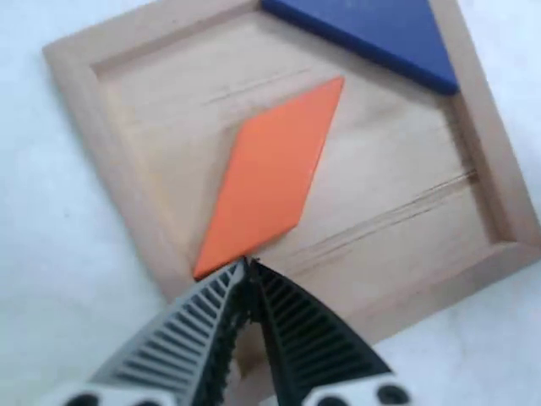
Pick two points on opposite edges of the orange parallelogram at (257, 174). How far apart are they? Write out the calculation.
Physical span ≈ 2.9 cm
Edge pixels: (228, 164), (308, 191)
Apparent span = √((308 − 228)² + (191 − 164)²) = 84 px
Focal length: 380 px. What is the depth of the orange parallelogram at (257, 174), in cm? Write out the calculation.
Depth = focal length × physical span ÷ apparent span = 380 × 2.9 ÷ 84 = 13.1 cm
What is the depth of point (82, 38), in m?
0.125
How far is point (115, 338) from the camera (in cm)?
12.7
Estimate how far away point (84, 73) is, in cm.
12.5
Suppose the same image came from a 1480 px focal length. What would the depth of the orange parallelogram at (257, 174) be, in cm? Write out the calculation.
Depth = focal length × physical span ÷ apparent span = 1480 × 2.9 ÷ 84 = 51.1 cm
